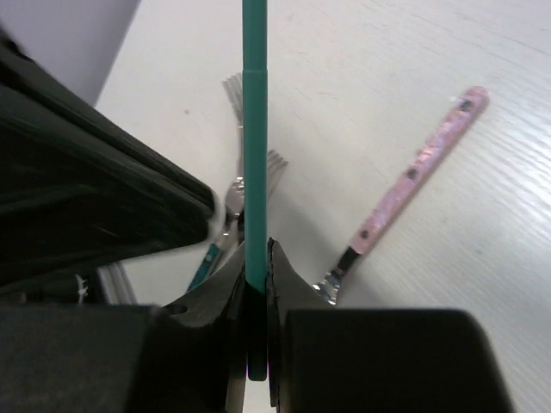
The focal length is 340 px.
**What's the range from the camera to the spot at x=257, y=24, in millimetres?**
75 mm.

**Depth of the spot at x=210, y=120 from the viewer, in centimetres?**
34.3 cm or so.

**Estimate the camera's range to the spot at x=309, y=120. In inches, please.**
Roughly 10.3 in.

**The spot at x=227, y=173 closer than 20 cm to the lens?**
no

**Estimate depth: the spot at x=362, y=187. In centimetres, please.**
The spot at x=362, y=187 sits about 22.6 cm away.

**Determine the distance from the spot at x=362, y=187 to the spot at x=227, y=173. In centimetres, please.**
My estimate is 13.8 cm.

